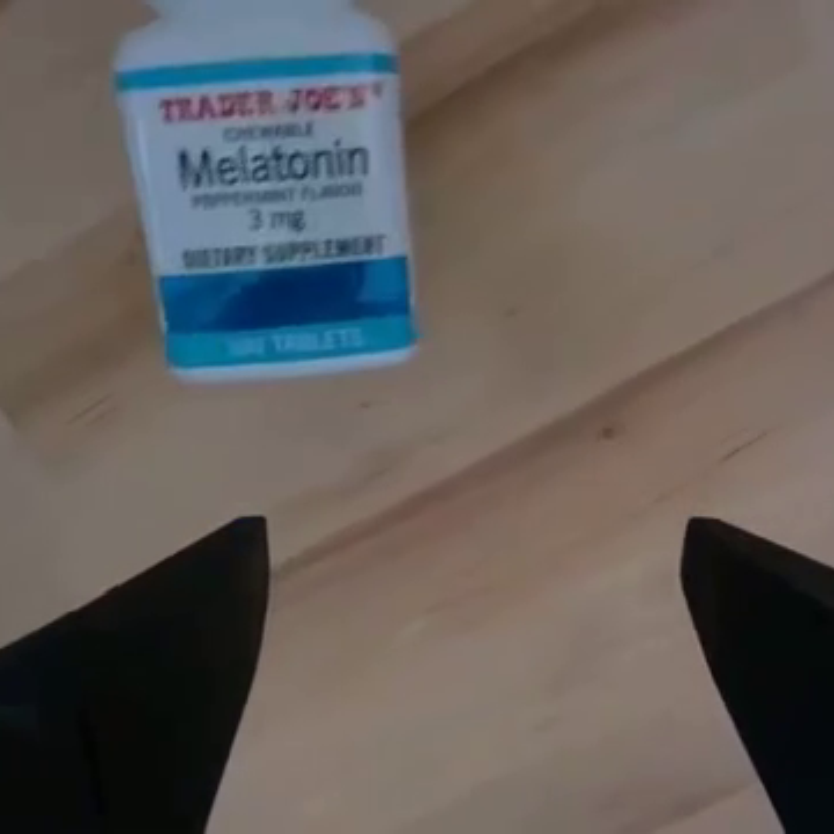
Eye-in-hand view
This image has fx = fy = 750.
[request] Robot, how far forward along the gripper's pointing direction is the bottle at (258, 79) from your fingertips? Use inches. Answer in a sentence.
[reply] The approach depth from the fingertips to the bottle at (258, 79) is about 1.5 inches.
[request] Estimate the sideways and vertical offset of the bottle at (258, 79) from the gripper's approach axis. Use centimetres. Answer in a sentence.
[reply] The alignment correction needed for the bottle at (258, 79) in the tool frame is 3.7 centimetres to the left and 6.7 centimetres up.
